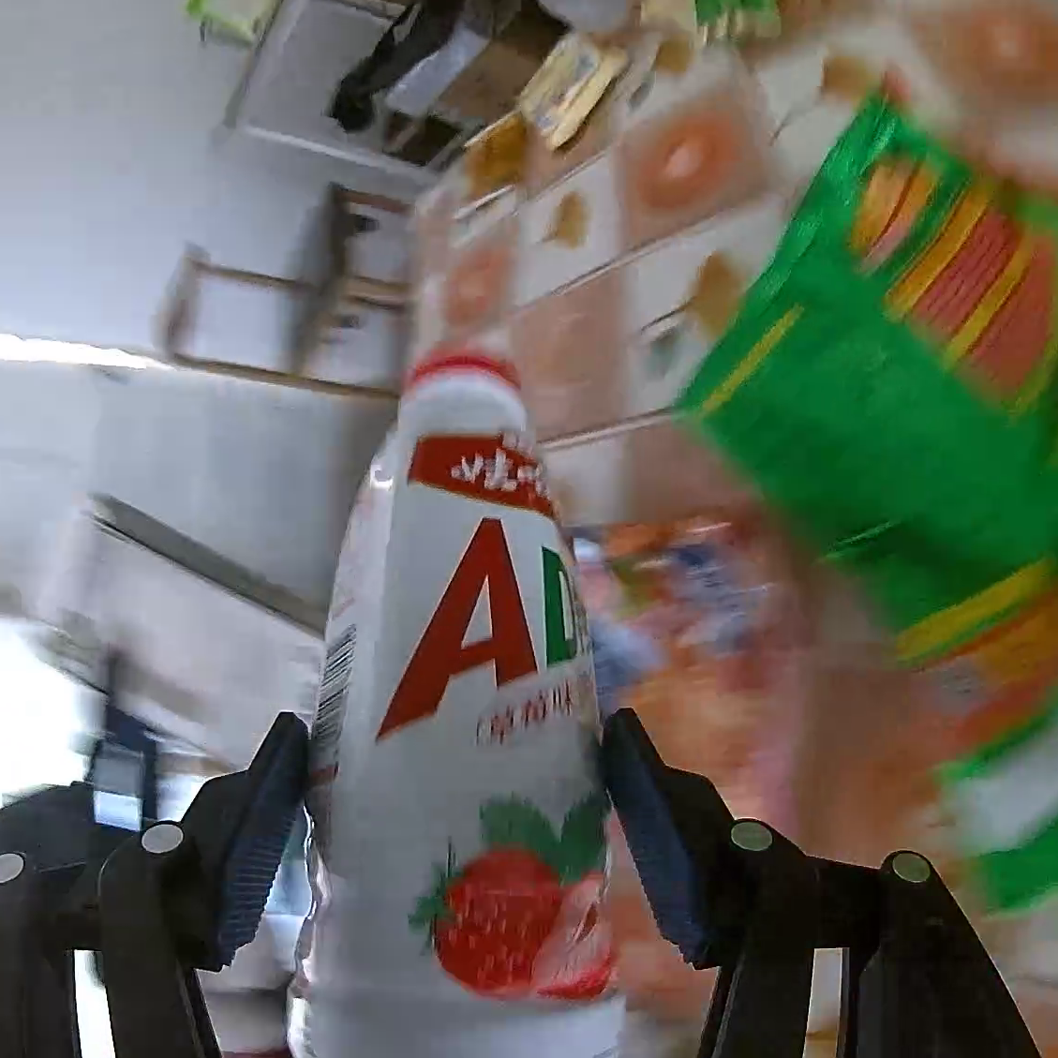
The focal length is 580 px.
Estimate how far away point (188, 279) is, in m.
1.163
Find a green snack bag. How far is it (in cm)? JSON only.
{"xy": [944, 417], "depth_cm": 10.0}
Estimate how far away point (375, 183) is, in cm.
145.8
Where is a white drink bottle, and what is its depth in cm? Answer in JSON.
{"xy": [475, 717], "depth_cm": 9.7}
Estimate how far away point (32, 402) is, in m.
1.372
